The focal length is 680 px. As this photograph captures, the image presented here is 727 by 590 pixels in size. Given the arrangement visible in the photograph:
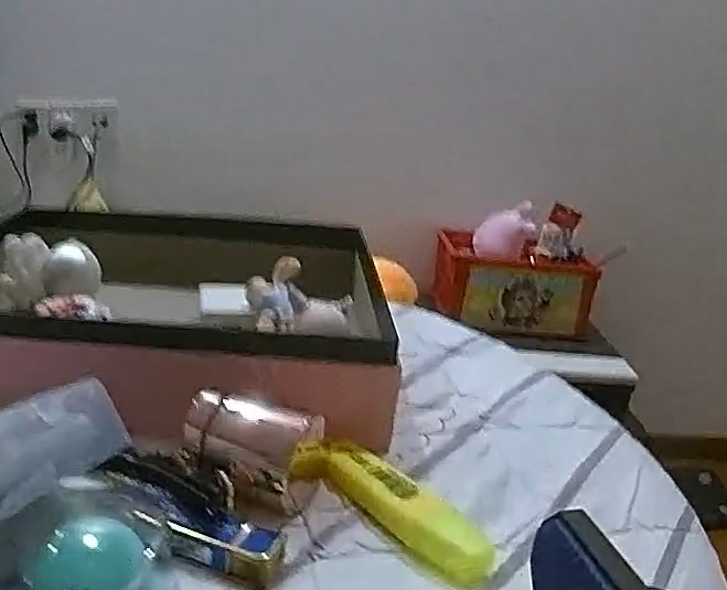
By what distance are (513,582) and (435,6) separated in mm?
1321

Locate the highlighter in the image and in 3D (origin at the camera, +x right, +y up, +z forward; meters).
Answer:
(402, 511), at (0.017, -0.085, 0.259)

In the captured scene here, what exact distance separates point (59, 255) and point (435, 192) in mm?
1128

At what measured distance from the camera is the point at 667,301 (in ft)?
5.212

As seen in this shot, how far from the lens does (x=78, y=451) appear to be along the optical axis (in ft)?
0.724

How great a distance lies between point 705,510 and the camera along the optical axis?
146.0 cm

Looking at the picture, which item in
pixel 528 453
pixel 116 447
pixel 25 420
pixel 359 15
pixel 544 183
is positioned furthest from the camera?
pixel 544 183

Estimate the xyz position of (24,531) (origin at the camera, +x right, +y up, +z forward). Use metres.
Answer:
(-0.111, -0.079, 0.196)

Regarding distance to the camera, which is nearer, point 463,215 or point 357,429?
point 357,429

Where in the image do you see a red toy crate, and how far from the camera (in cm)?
(513, 275), 131.9 cm

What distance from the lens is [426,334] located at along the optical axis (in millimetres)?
469

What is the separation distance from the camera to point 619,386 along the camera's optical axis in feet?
4.035

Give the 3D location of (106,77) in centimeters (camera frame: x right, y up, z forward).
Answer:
(-53.9, 47.7, 134.1)

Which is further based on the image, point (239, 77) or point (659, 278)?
point (659, 278)

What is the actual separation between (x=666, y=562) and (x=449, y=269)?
43.79 inches

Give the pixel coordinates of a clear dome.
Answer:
(93, 578)

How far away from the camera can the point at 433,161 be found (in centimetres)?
145.0

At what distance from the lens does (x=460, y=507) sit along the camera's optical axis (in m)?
0.284

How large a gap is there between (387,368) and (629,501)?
0.134 m

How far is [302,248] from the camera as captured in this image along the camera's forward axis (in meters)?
0.520
